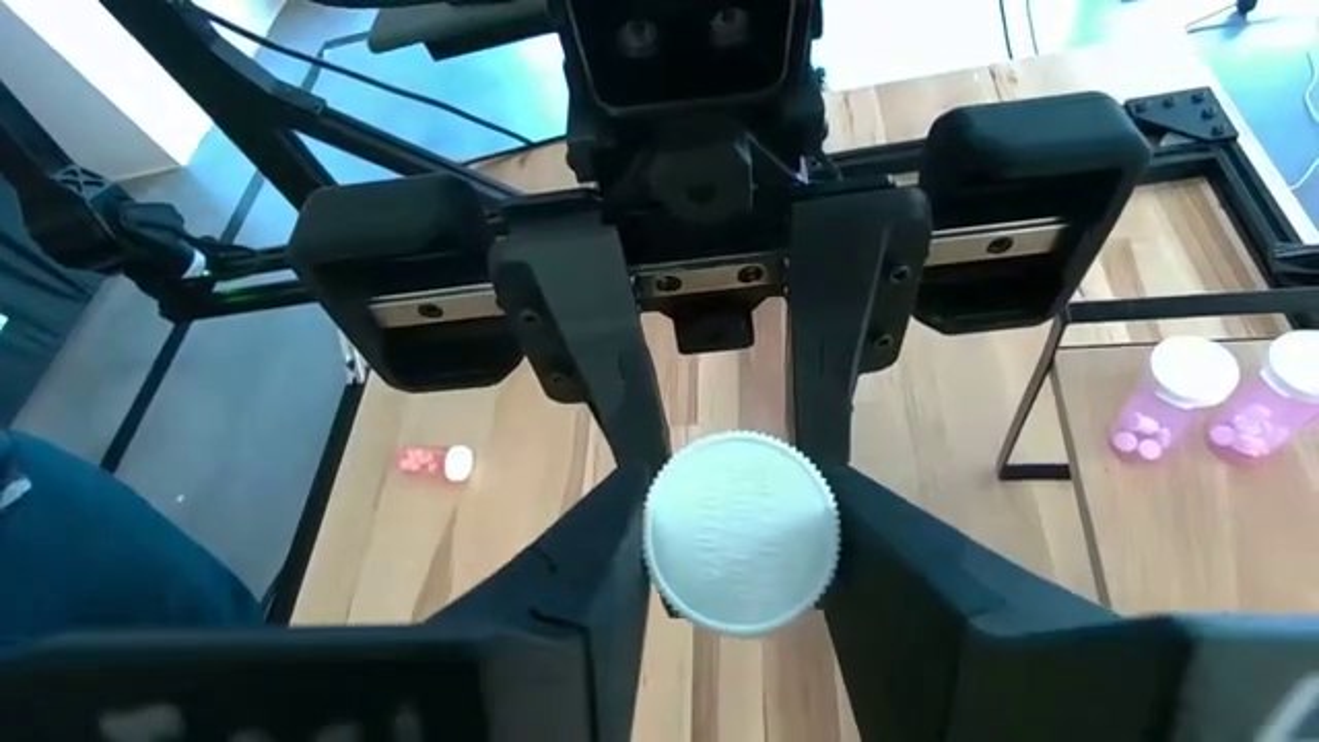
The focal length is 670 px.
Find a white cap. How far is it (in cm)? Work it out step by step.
Pixel: (738, 534)
Edge pixels: (741, 431), (741, 633)
Apparent size = 633 - 431 = 202 px
Actual size ~ 2.6 cm
Depth = focal length * actual size / apparent size = 670 * 2.6 / 202 = 8.6 cm
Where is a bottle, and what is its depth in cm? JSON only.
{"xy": [1192, 372], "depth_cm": 23.4}
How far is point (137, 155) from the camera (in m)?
2.495
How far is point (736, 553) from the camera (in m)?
0.088
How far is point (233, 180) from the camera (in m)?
2.441
